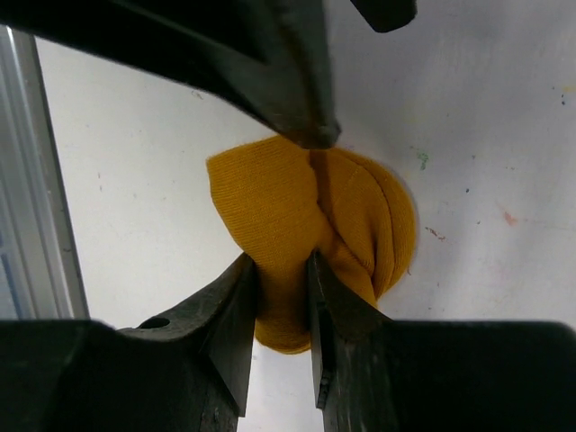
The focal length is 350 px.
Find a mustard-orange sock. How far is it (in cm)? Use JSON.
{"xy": [297, 208], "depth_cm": 12.5}
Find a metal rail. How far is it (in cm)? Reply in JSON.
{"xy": [36, 180], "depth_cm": 23.2}
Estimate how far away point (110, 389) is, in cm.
3.9
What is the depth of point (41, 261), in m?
0.258
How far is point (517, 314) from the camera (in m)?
0.142
